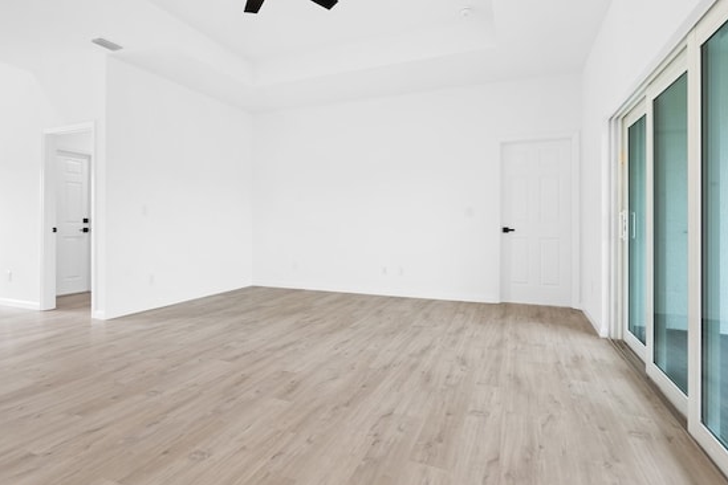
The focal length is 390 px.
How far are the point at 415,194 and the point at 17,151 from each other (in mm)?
5383

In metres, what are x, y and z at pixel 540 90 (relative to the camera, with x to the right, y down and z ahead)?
(2.26, -1.96, 4.96)

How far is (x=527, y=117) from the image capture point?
503 cm

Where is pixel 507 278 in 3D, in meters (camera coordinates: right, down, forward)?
(1.93, 0.49, 5.29)

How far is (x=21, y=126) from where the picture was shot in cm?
497

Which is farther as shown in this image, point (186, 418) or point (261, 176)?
point (261, 176)

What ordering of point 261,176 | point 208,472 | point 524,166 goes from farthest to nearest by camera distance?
1. point 261,176
2. point 524,166
3. point 208,472

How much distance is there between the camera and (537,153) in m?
5.09

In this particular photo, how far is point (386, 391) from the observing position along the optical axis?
2.55 metres

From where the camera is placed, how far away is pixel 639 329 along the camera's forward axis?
10.4ft

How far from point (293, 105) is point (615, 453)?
5813mm

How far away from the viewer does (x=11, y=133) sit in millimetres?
5042

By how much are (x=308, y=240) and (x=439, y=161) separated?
2435 mm

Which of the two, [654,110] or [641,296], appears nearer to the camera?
[654,110]

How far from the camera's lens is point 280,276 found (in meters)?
6.53

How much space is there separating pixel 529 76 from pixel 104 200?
534 centimetres

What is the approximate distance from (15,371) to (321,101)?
15.7ft

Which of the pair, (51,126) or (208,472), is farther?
(51,126)

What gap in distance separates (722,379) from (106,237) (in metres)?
5.21

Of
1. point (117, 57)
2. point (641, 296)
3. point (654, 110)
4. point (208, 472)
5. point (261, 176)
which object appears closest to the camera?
point (208, 472)

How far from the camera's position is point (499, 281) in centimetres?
520

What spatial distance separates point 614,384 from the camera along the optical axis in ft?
8.68

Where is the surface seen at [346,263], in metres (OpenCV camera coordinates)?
(-0.27, 0.31, 6.08)
